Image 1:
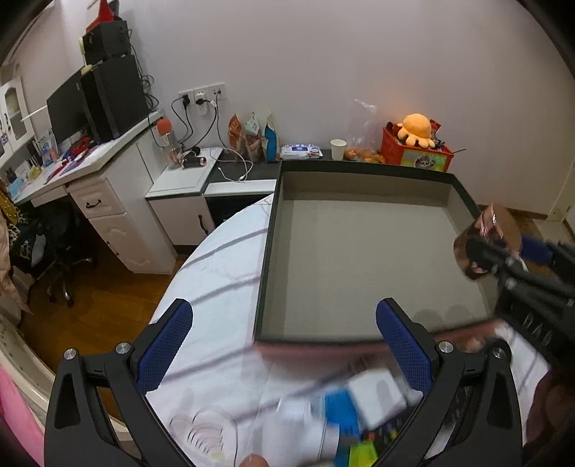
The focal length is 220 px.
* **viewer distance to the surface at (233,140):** 961mm
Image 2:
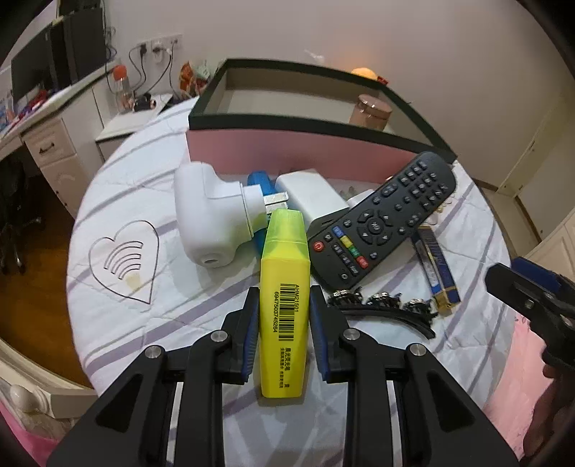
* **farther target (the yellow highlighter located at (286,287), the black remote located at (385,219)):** the black remote
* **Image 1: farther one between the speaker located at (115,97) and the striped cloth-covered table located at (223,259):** the speaker
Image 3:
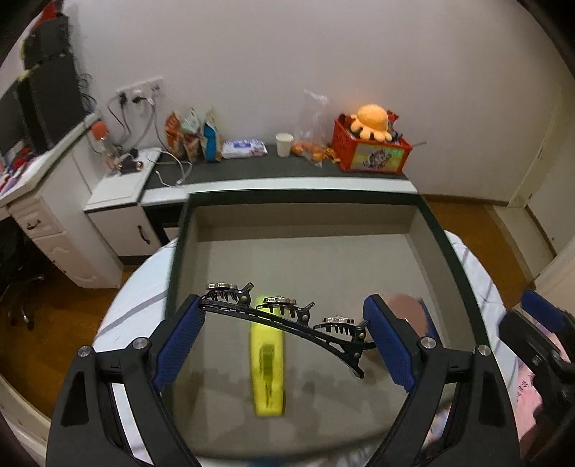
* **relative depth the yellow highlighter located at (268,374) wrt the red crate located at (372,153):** -692mm
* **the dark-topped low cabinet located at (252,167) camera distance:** 868mm
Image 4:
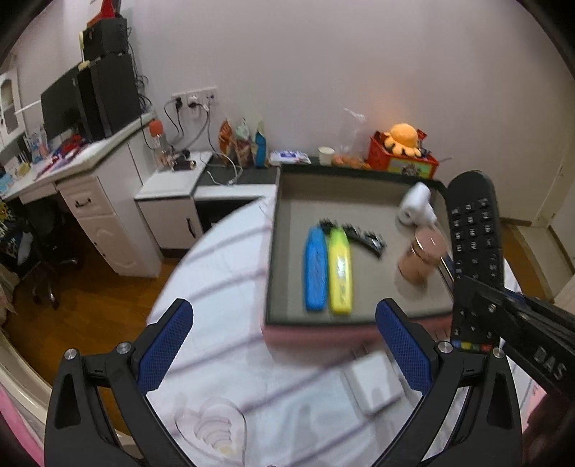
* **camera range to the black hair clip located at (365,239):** 271mm
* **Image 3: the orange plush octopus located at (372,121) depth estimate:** 771mm
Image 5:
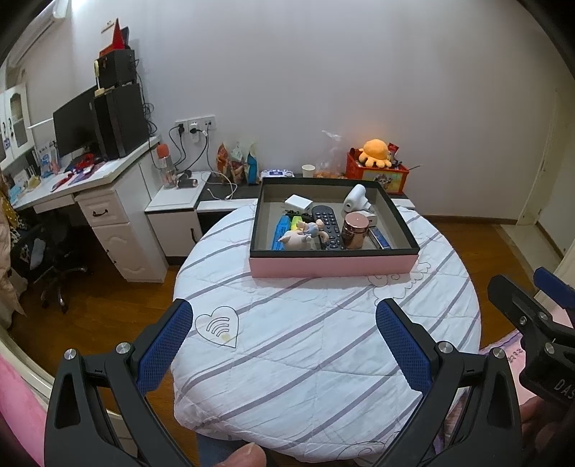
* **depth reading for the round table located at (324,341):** 272mm
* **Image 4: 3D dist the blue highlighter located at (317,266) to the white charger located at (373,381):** 136mm
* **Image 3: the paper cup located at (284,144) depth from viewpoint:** 900mm
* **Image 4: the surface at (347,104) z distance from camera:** 906mm
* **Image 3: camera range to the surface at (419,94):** 806mm
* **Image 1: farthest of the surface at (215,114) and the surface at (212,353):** the surface at (215,114)
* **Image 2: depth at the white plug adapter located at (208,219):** 112mm
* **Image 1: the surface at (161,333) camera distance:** 76mm
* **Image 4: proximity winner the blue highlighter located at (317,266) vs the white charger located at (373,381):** the white charger
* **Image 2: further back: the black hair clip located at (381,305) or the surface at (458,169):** the surface at (458,169)
